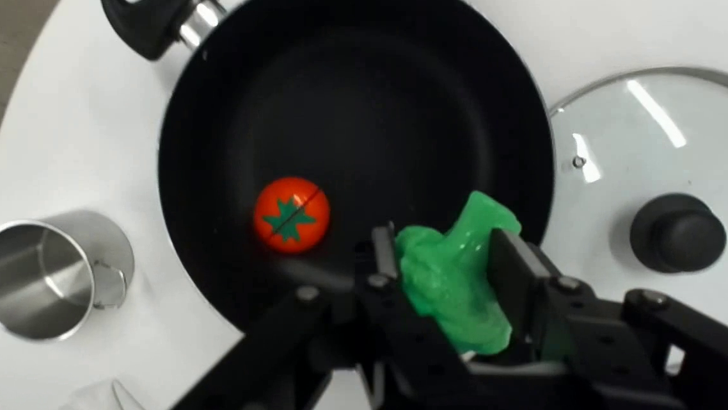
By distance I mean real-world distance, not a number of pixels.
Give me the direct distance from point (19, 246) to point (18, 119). 11.1 centimeters.
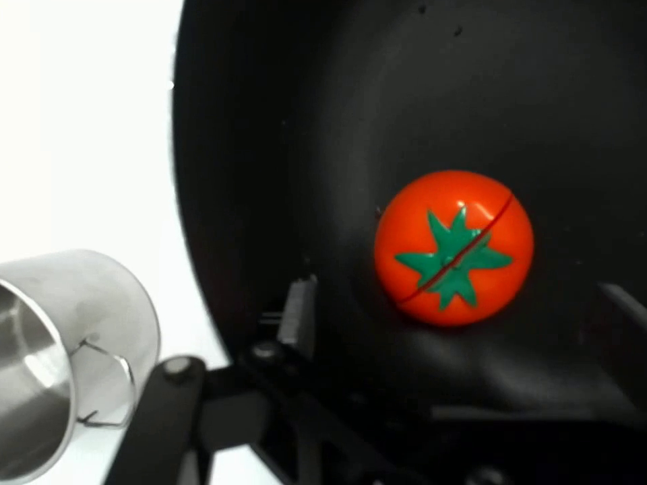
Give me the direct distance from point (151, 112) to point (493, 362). 20.0 centimeters.
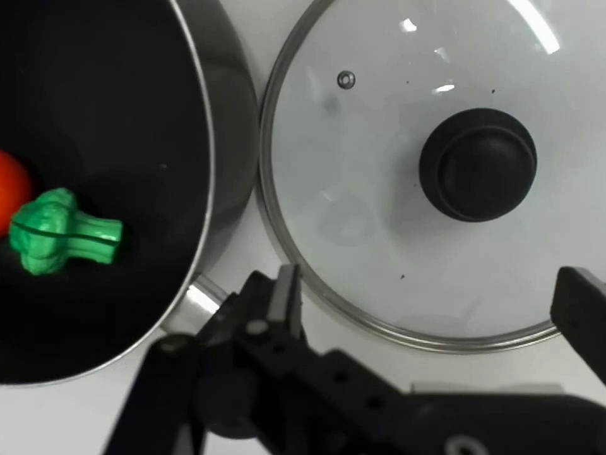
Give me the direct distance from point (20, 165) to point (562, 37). 33.5 centimeters.
